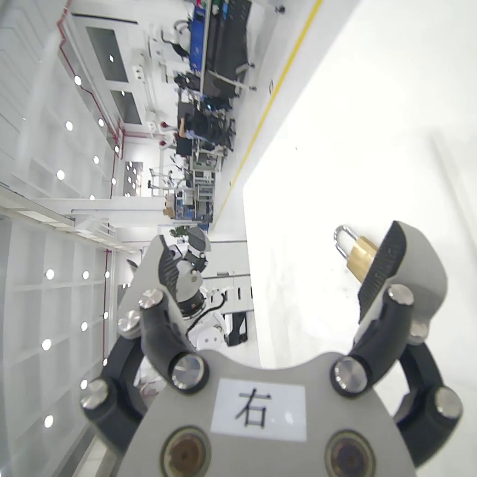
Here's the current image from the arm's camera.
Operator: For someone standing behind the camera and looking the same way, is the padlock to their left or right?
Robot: right
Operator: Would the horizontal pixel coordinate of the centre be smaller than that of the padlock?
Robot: yes
